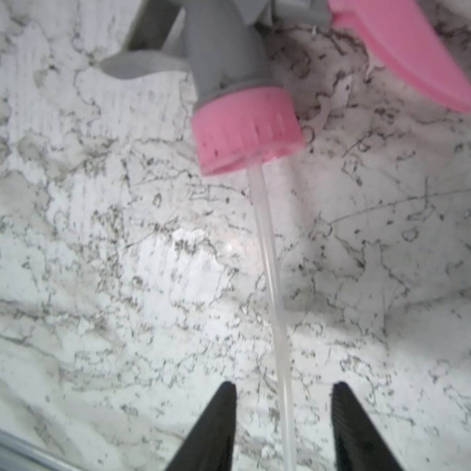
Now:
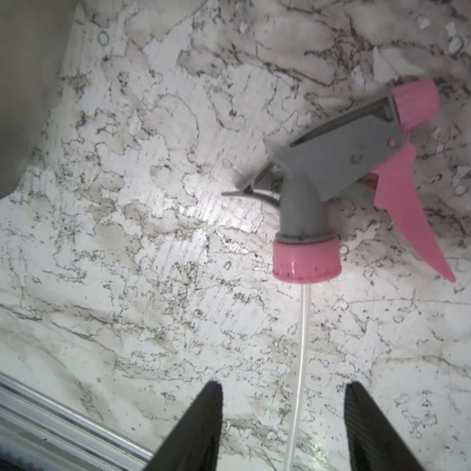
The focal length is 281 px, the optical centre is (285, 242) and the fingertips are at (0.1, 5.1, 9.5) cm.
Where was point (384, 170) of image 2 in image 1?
out of view
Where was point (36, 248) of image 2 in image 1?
out of view
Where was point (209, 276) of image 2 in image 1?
[138, 222]
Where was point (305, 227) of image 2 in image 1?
[227, 68]
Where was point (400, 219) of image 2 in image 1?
[376, 21]
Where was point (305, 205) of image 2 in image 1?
[220, 31]
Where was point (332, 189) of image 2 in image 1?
[257, 1]
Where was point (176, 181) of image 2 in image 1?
[68, 87]
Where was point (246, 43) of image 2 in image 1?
out of view
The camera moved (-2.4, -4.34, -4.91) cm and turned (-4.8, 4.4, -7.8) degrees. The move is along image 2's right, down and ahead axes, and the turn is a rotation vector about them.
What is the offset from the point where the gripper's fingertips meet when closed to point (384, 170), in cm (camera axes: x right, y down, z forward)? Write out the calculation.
Same point in image 1: out of view, so can't triangulate
Depth by eye ≈ 10.8 cm
Right of the camera ≈ 3.8 cm
Down from the camera ≈ -2.6 cm
From the fingertips = (right, down, depth) - fingertips = (3.8, -2.6, 10.8) - (0.1, 5.1, 9.5) = (3.7, -7.7, 1.3) cm
Would closing now pinch that exact spot? no
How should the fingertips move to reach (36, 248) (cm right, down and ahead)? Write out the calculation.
Same point in image 1: out of view, so can't triangulate
Depth by eye ≈ 17.2 cm
Right of the camera = (x - centre x) × depth / focal length = (36 - 285) × 17.2 / 281 = -15.2 cm
Down from the camera = (y - centre y) × depth / focal length = (248 - 242) × 17.2 / 281 = 0.4 cm
From the fingertips = (right, down, depth) - fingertips = (-15.2, 0.4, 17.2) - (0.1, 5.1, 9.5) = (-15.3, -4.7, 7.7) cm
Would closing now pinch that exact spot? no
